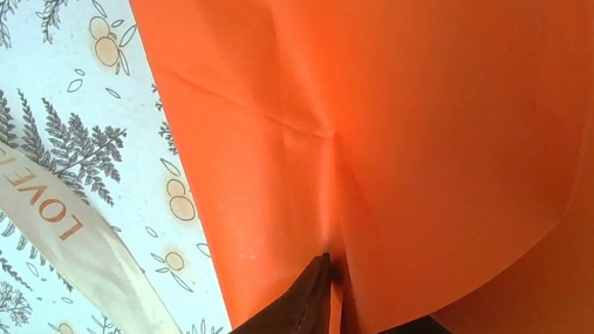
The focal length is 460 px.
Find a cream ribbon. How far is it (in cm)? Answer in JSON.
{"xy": [72, 236], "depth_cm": 18.0}
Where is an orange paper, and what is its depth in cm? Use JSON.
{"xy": [384, 99], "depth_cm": 12.5}
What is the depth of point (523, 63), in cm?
11.2
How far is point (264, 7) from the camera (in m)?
0.131
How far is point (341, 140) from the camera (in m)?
0.134
